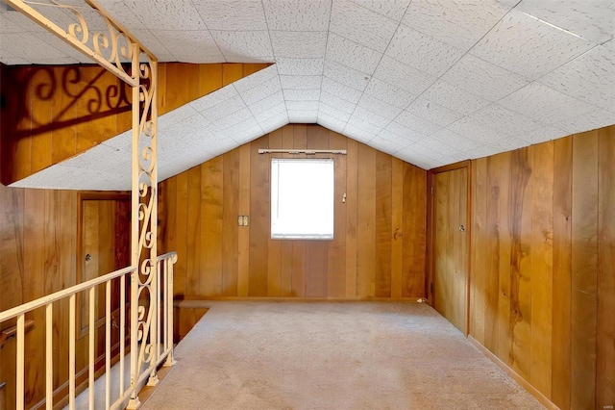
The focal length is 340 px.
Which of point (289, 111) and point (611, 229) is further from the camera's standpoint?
point (289, 111)

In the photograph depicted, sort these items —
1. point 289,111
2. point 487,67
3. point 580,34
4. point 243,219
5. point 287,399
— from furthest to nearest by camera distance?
point 243,219 > point 289,111 > point 287,399 > point 487,67 > point 580,34

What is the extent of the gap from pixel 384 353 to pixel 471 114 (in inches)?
69.9

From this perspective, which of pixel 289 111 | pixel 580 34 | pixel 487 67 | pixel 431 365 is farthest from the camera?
pixel 289 111

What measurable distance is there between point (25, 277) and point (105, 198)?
1005 millimetres

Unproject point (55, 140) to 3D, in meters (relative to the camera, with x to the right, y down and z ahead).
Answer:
(-1.52, -0.39, 2.08)

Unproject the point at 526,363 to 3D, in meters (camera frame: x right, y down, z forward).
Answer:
(1.34, 0.97, 2.10)

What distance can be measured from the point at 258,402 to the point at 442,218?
97.1 inches

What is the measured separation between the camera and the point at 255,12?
152 cm

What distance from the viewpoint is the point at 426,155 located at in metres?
3.29

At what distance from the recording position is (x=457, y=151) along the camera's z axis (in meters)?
2.79

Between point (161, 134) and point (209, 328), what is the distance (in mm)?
1703

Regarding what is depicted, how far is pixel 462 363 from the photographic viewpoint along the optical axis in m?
2.43

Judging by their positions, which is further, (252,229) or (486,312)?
(252,229)

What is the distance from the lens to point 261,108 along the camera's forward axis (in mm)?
2875

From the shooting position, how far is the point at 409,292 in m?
3.92

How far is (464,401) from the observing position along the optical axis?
1.97 meters

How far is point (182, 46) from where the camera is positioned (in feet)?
6.23

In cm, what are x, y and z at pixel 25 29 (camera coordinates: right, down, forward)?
(-133, -83, 162)

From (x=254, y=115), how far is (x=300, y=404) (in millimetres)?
2193

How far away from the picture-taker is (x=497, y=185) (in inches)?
97.3

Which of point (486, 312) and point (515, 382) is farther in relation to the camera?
point (486, 312)

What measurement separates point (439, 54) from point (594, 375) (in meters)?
1.65
